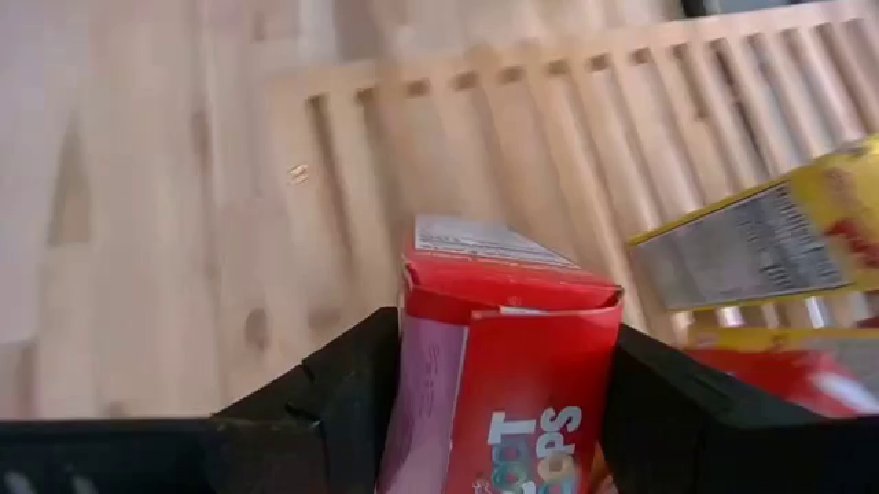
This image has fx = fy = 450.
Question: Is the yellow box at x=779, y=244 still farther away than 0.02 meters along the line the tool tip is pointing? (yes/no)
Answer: Yes

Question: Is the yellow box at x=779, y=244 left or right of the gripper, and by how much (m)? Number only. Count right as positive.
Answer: 0.099

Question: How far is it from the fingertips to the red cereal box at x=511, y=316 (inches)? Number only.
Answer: 1.4

